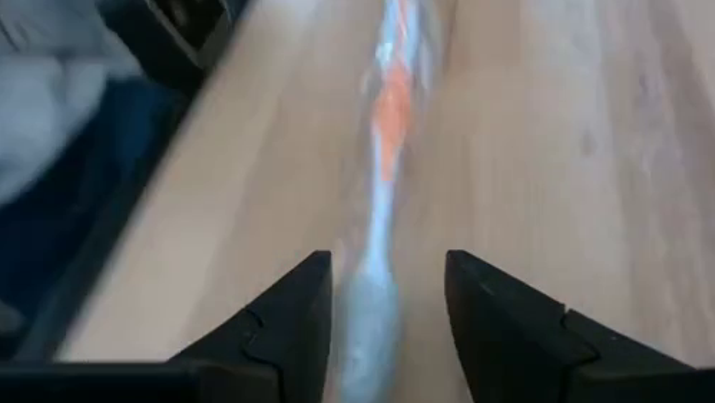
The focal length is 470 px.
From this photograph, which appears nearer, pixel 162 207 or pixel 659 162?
pixel 659 162

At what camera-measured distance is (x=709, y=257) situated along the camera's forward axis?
10.4cm

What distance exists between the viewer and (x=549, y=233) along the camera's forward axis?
0.119 metres

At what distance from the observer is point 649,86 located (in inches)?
5.32

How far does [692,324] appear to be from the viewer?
98 mm

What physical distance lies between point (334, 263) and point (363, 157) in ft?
0.129

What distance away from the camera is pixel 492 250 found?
0.396 feet

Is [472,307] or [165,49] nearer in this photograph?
[472,307]

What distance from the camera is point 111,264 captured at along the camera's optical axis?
16.1 cm

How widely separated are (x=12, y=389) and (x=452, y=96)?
14.5 centimetres

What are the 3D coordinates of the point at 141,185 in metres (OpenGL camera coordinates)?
(-0.088, 0.006, -0.184)

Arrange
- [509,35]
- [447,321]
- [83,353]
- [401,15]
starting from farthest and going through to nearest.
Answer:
[401,15], [509,35], [83,353], [447,321]

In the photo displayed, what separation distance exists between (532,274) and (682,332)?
31 millimetres

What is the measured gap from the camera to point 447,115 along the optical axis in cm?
15.3

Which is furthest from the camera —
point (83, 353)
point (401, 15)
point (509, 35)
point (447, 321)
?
point (401, 15)

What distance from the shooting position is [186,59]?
19.6 centimetres

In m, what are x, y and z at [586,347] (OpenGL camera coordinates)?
(0.031, -0.020, -0.063)

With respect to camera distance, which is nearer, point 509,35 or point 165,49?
point 509,35

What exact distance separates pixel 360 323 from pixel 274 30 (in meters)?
0.161

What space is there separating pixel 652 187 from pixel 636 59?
4.9cm

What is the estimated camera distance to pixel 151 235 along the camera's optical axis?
0.163 meters

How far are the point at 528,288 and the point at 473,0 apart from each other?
142 millimetres

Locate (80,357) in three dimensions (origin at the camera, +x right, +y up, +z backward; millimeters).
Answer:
(-86, -48, -141)
